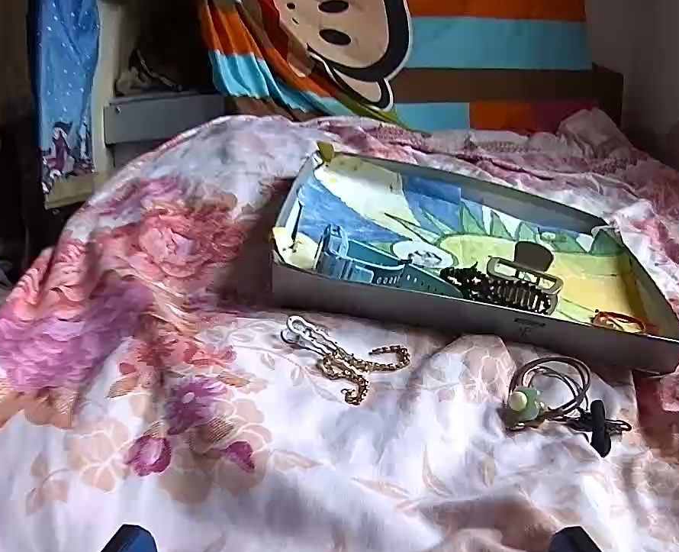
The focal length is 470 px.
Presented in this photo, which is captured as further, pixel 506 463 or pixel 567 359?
pixel 567 359

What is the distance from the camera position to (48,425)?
0.604 feet

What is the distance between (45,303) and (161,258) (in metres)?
0.110

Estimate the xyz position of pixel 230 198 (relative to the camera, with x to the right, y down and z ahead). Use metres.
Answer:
(-0.108, -0.081, 0.462)

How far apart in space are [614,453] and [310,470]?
20.8 centimetres

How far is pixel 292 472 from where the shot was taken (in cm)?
17.8

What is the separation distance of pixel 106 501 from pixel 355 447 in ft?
0.395

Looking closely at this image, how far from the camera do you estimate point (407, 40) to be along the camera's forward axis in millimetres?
1569

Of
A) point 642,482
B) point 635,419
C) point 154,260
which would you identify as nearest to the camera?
point 642,482

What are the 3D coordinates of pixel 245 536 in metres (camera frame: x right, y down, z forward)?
(-0.038, 0.099, 0.160)

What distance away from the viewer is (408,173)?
52.4cm

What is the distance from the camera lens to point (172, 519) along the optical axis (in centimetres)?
16.5

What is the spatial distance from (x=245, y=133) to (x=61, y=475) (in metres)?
0.604

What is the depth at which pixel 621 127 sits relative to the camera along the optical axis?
5.820 ft

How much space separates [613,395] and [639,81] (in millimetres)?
1972

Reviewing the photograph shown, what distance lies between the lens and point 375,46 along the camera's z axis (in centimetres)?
156.6

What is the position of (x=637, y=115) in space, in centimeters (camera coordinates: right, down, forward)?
(124.4, -78.3, 166.5)

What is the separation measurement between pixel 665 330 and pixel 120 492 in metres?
0.439

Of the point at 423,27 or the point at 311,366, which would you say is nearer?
the point at 311,366

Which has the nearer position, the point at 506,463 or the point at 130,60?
the point at 506,463

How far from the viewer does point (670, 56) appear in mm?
1406

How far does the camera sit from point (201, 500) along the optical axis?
0.567ft

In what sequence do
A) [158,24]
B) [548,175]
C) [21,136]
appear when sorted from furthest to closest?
[158,24] > [548,175] > [21,136]
